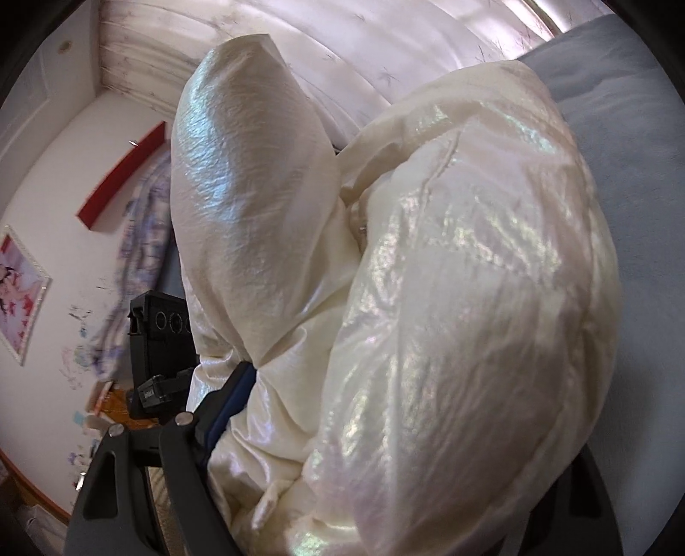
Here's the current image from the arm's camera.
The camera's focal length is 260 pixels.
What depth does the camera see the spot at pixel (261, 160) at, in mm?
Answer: Depth: 77 mm.
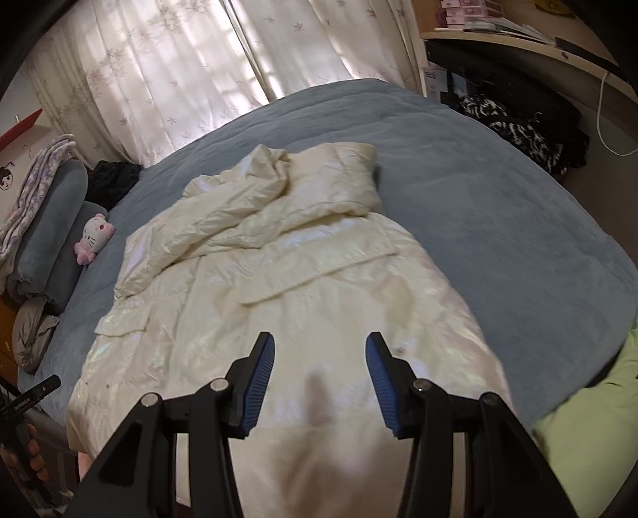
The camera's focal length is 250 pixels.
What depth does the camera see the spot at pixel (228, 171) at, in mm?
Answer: Depth: 497 mm.
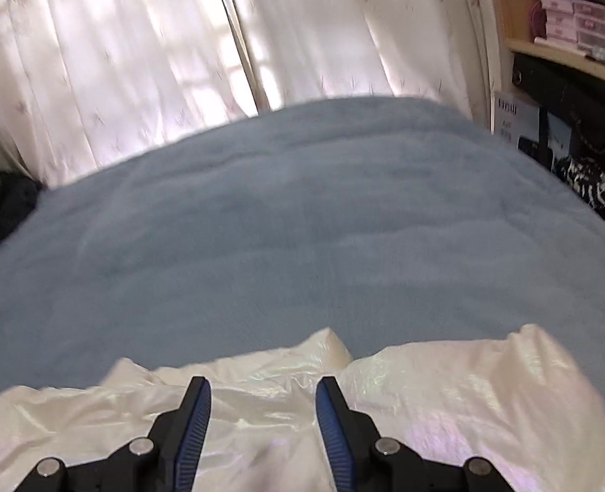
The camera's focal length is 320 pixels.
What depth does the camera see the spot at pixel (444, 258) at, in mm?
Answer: Depth: 375 mm.
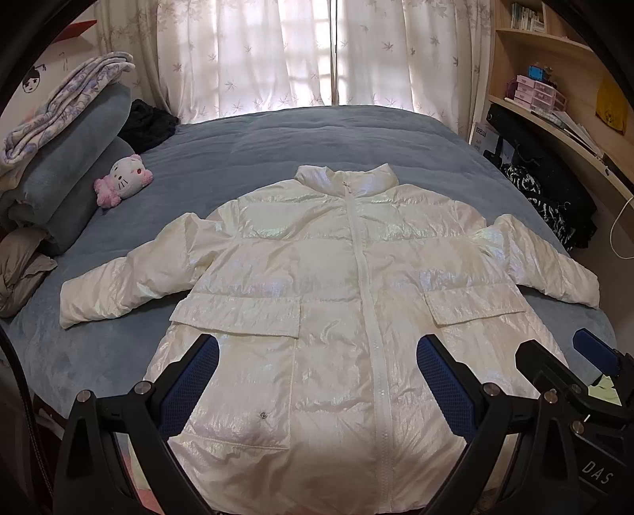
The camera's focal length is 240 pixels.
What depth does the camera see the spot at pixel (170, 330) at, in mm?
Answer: Depth: 281 mm.
